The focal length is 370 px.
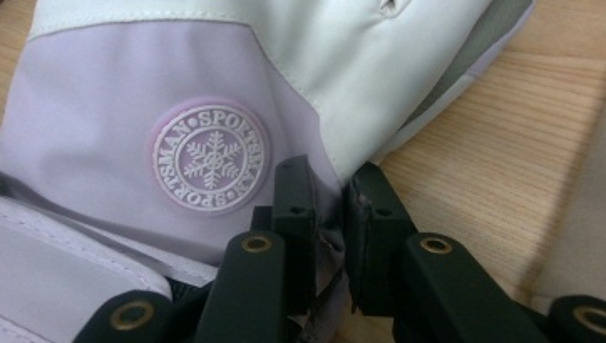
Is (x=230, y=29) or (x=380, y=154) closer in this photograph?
(x=230, y=29)

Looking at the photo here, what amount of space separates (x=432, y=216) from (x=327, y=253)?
0.044 meters

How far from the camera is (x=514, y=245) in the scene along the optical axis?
0.112 metres

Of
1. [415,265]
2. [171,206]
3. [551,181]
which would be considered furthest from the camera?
[551,181]

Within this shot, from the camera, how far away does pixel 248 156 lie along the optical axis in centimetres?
8.9

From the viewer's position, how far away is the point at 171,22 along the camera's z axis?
0.079m

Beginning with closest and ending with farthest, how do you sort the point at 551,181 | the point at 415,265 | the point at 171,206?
the point at 415,265 < the point at 171,206 < the point at 551,181

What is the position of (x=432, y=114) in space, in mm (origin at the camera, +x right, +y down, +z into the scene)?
(39, -17, 112)

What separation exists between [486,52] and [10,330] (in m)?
0.134

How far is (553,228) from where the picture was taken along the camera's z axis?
0.111 m

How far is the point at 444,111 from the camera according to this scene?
0.134 metres

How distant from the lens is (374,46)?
8.9 centimetres

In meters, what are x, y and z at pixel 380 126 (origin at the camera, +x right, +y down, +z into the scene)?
(0.019, -0.011, 0.092)

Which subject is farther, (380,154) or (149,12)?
(380,154)

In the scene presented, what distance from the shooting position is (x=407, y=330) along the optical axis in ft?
0.241

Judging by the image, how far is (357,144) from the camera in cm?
9.3

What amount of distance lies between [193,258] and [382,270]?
0.152 ft

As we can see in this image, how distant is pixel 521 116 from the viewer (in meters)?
0.127

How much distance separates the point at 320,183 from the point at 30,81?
7.2cm

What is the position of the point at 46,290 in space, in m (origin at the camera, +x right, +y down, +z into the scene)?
(-0.054, 0.025, 0.074)

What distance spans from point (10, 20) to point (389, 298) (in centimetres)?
26.7

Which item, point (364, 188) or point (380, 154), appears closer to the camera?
point (364, 188)
